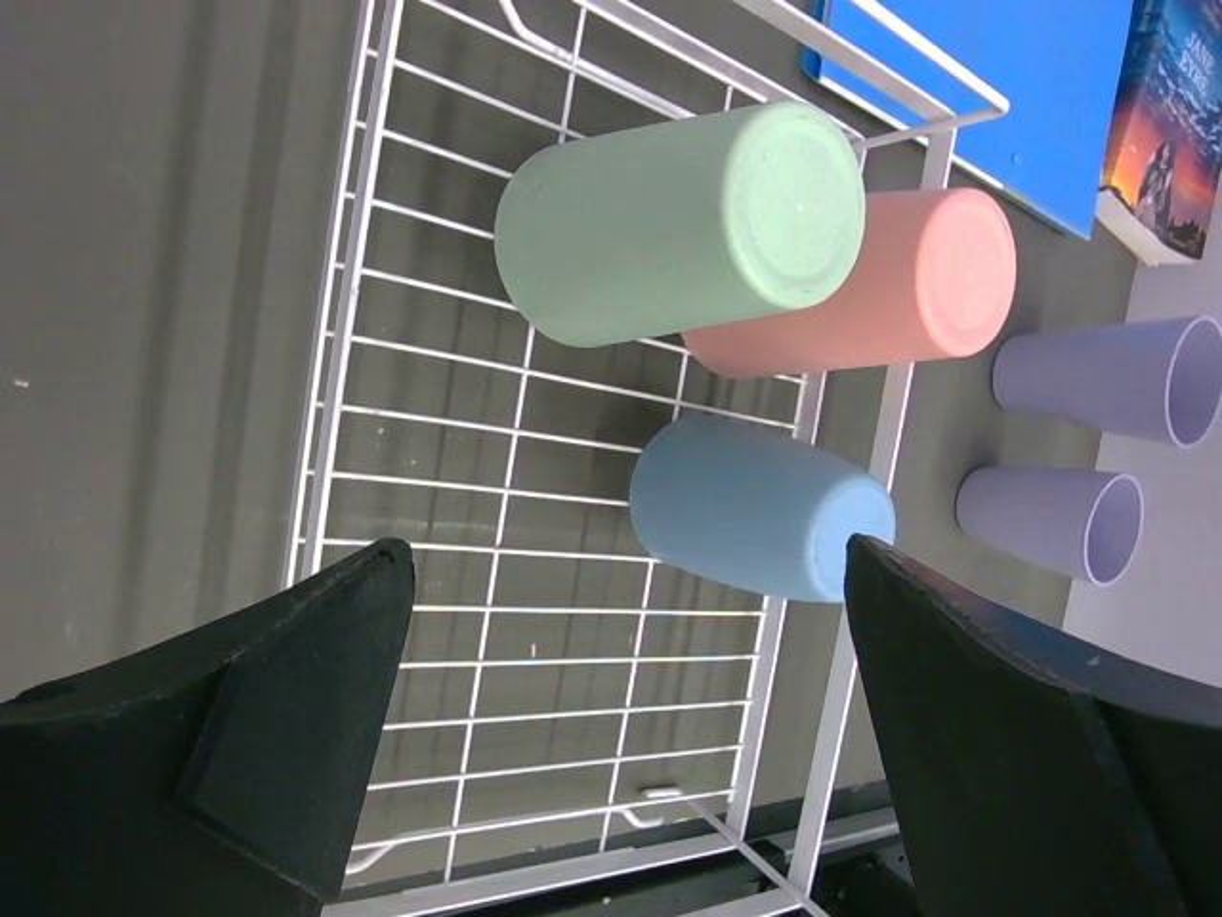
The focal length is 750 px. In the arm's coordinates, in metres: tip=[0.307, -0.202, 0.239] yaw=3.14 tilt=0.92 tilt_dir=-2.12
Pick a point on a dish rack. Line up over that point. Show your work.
Dish rack: pixel (575, 663)
Going straight down, the gripper lands at: (353, 455)
Offset right in the image ~ 0.113 m
Offset up in the image ~ -0.124 m
Image right, in the arm's axes = (cos(yaw), sin(yaw)) = (cos(3.14), sin(3.14)) = (-1.000, 0.002)
Image up, in the arm's axes = (-sin(yaw), cos(yaw)) = (-0.002, -1.000)
Move = offset right * image right + offset up * image up = 0.113 * (-1.000, 0.002) + (-0.124) * (-0.002, -1.000) = (-0.113, 0.124) m
Goal = tip + move = (0.307, -0.202) + (-0.113, 0.124) = (0.194, -0.078) m
Length of the move = sqrt((-0.113)**2 + 0.124**2) = 0.168 m
Already lined up (within 0.02 m)? 0.168 >= 0.02, so no
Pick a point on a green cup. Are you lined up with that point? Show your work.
Green cup: pixel (722, 218)
Going straight down, the gripper lands at: (353, 455)
Offset right in the image ~ 0.061 m
Offset up in the image ~ 0.078 m
Image right, in the arm's axes = (cos(yaw), sin(yaw)) = (cos(3.14), sin(3.14)) = (-1.000, 0.002)
Image up, in the arm's axes = (-sin(yaw), cos(yaw)) = (-0.002, -1.000)
Move = offset right * image right + offset up * image up = 0.061 * (-1.000, 0.002) + 0.078 * (-0.002, -1.000) = (-0.061, -0.078) m
Goal = tip + move = (0.307, -0.202) + (-0.061, -0.078) = (0.246, -0.280) m
Length of the move = sqrt((-0.061)**2 + (-0.078)**2) = 0.099 m
Lined up (within 0.02 m)? 0.099 >= 0.02, so no
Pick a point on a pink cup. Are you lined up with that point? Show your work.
Pink cup: pixel (927, 295)
Going straight down, the gripper lands at: (353, 455)
Offset right in the image ~ 0.153 m
Offset up in the image ~ 0.061 m
Image right, in the arm's axes = (cos(yaw), sin(yaw)) = (cos(3.14), sin(3.14)) = (-1.000, 0.002)
Image up, in the arm's axes = (-sin(yaw), cos(yaw)) = (-0.002, -1.000)
Move = offset right * image right + offset up * image up = 0.153 * (-1.000, 0.002) + 0.061 * (-0.002, -1.000) = (-0.153, -0.061) m
Goal = tip + move = (0.307, -0.202) + (-0.153, -0.061) = (0.154, -0.263) m
Length of the move = sqrt((-0.153)**2 + (-0.061)**2) = 0.165 m
Lined up (within 0.02 m)? 0.165 >= 0.02, so no
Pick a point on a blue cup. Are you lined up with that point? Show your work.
Blue cup: pixel (736, 505)
Going straight down, the gripper lands at: (353, 455)
Offset right in the image ~ 0.122 m
Offset up in the image ~ -0.019 m
Image right, in the arm's axes = (cos(yaw), sin(yaw)) = (cos(3.14), sin(3.14)) = (-1.000, 0.002)
Image up, in the arm's axes = (-sin(yaw), cos(yaw)) = (-0.002, -1.000)
Move = offset right * image right + offset up * image up = 0.122 * (-1.000, 0.002) + (-0.019) * (-0.002, -1.000) = (-0.122, 0.019) m
Goal = tip + move = (0.307, -0.202) + (-0.122, 0.019) = (0.185, -0.183) m
Length of the move = sqrt((-0.122)**2 + 0.019**2) = 0.123 m
Lined up (within 0.02 m)? 0.123 >= 0.02, so no
